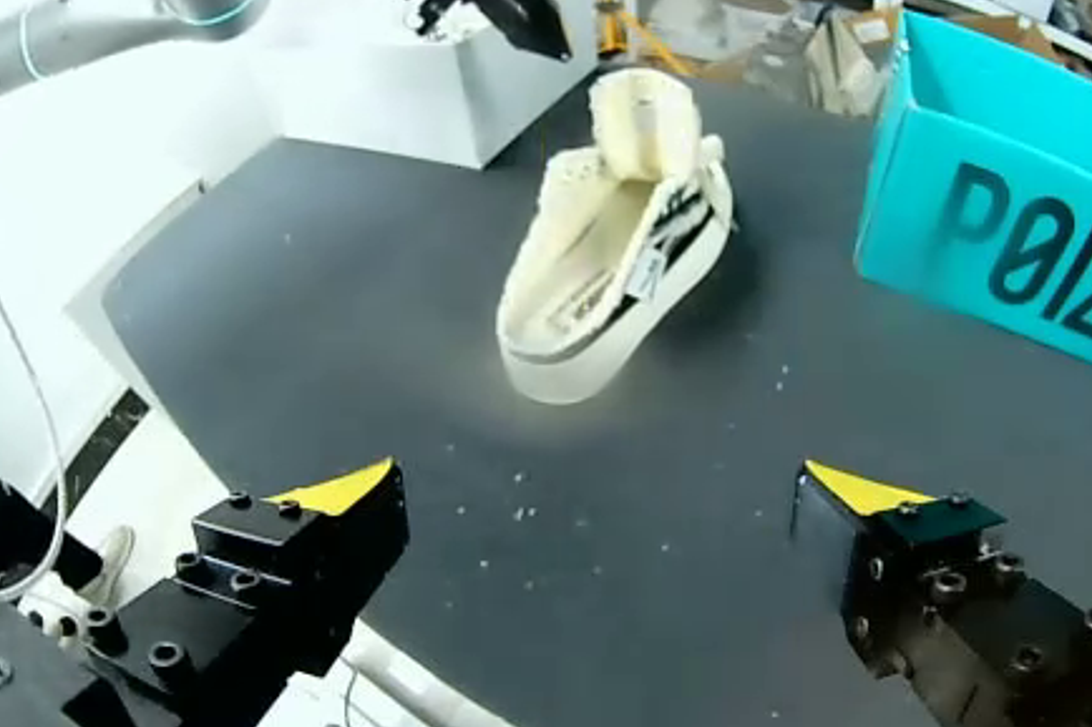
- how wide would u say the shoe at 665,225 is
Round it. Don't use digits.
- Twelve centimetres.
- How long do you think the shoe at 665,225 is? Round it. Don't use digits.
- Twenty-two centimetres.
